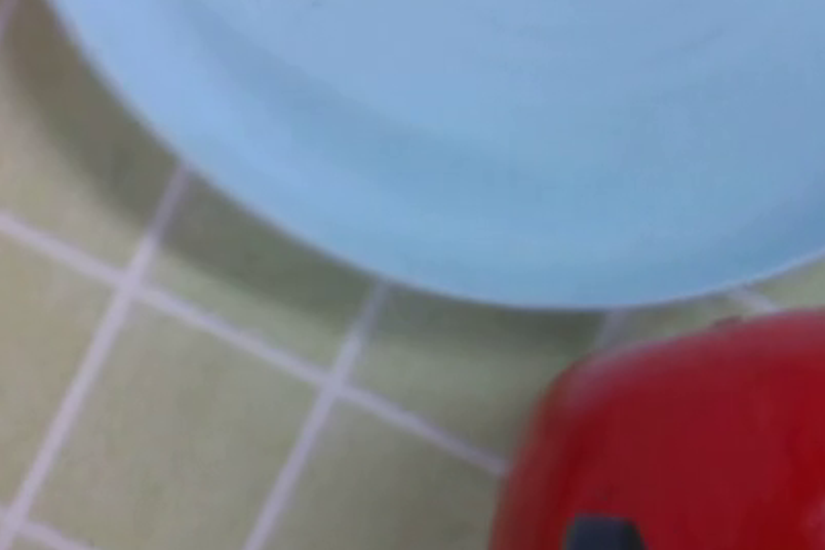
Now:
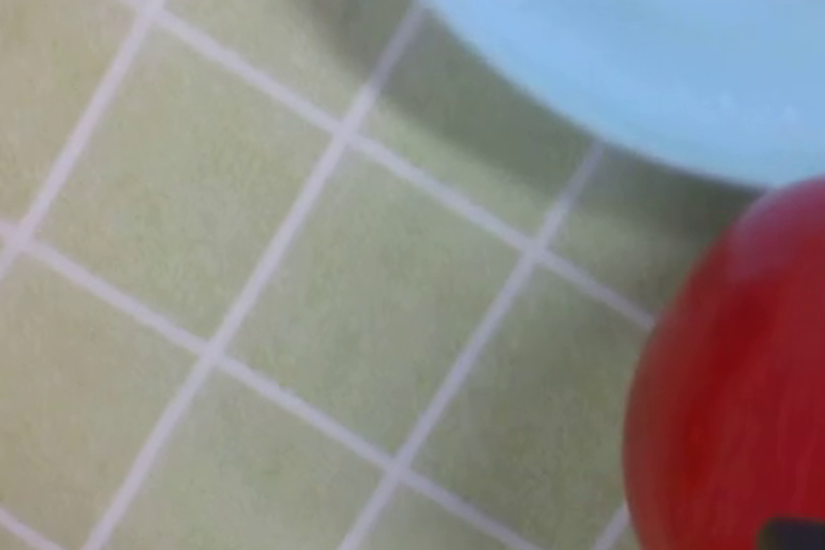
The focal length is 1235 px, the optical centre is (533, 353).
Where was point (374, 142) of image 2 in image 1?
[160, 291]
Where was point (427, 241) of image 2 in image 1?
[224, 384]
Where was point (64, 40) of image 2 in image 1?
out of view
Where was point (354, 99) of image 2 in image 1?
[135, 250]
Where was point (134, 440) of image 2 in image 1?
out of view
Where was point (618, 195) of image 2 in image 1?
[411, 321]
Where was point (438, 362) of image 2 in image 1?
[247, 504]
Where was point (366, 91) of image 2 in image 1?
[146, 241]
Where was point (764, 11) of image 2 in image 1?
[530, 130]
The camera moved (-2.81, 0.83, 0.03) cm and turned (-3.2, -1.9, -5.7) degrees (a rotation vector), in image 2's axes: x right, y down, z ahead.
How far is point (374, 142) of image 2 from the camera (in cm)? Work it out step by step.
In image 1: (160, 291)
Lens distortion: small
With the camera's turn undone = (160, 291) rotated by (3.2, 1.9, 5.7) degrees = (214, 188)
Parallax in x = 214 − 374 = -160 px
Pixels from centre = 214 − 533 = -319 px
Depth = (focal length × move right − pixels from centre × move ahead) ÷ parallax = (1235 × (-2.81) − (-319) × 0.03) ÷ (-160) = (-3470.35 − (-9.57)) ÷ (-160) = -3460.78 ÷ (-160) = 21.6 cm
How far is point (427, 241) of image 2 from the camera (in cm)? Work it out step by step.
In image 1: (224, 384)
Lens distortion: small
With the camera's turn undone = (224, 384) rotated by (3.2, 1.9, 5.7) degrees = (269, 287)
Parallax in x = 269 − 427 = -158 px
Pixels from centre = 269 − 533 = -264 px
Depth = (focal length × move right − pixels from centre × move ahead) ÷ parallax = (1235 × (-2.81) − (-264) × 0.03) ÷ (-158) = (-3470.35 − (-7.92)) ÷ (-158) = -3462.43 ÷ (-158) = 21.9 cm
